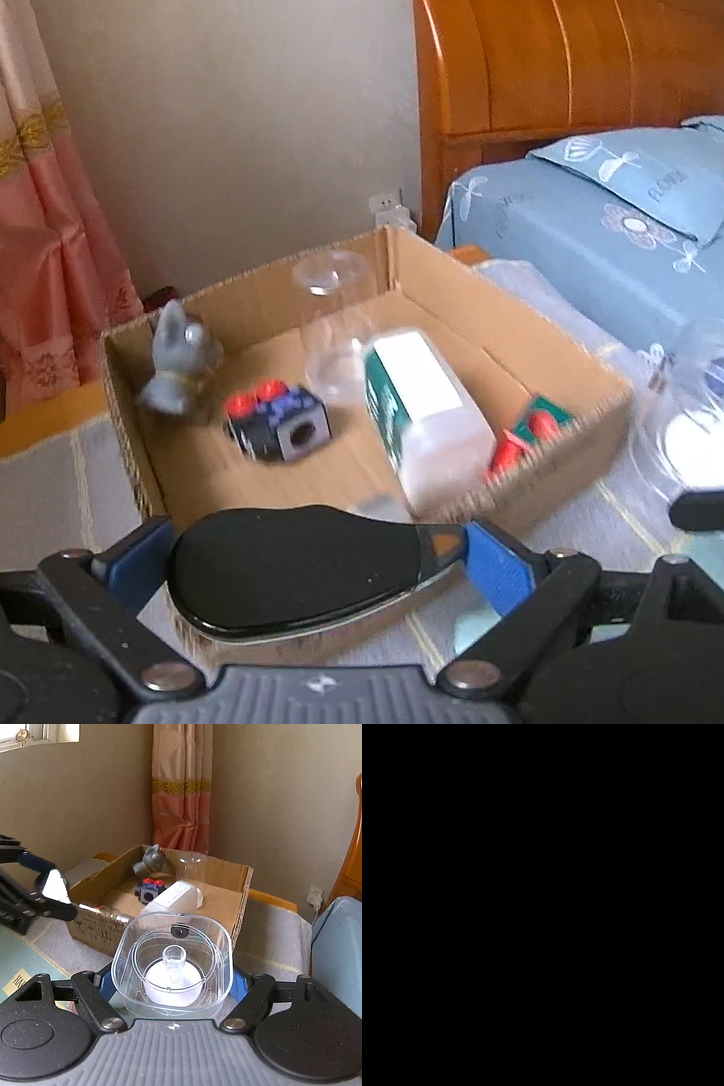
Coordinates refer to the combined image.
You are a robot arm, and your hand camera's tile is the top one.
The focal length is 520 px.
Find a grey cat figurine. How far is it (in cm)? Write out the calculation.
Location: (182, 367)
Opposite edges: (170, 415), (191, 320)
Apparent size = sqrt((191 - 170)^2 + (415 - 320)^2) = 97 px
Actual size: about 6.2 cm
Distance from the camera = focal length * actual size / apparent size = 520 * 6.2 / 97 = 33.2 cm
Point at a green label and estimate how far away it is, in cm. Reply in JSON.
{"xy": [388, 403], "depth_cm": 26.4}
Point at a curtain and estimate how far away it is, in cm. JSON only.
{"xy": [1, 200], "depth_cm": 53.1}
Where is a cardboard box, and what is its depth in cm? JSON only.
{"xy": [571, 443], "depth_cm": 22.4}
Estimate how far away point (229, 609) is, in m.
0.12
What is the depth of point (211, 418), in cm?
34.8
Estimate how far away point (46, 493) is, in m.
0.33
